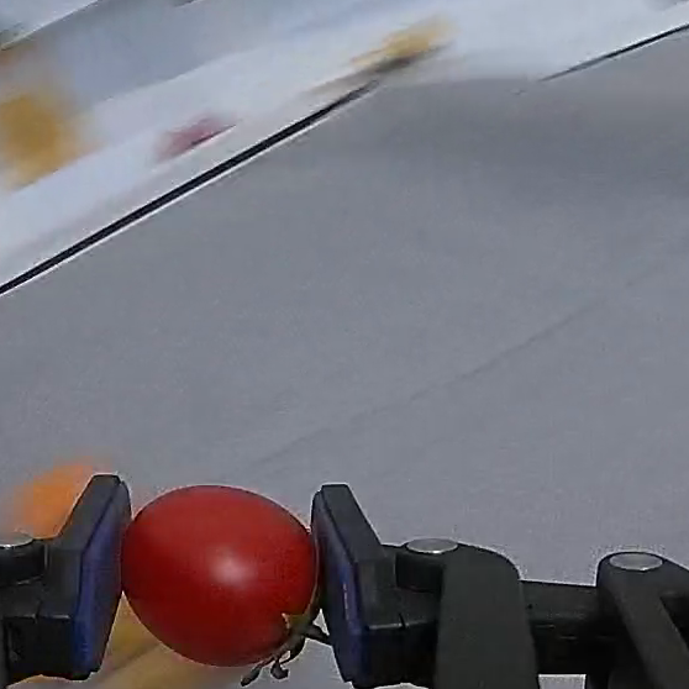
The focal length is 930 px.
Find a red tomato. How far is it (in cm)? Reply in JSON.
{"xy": [220, 569], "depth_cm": 12.2}
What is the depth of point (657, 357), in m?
0.325
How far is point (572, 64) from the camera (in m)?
0.446
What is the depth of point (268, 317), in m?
0.427
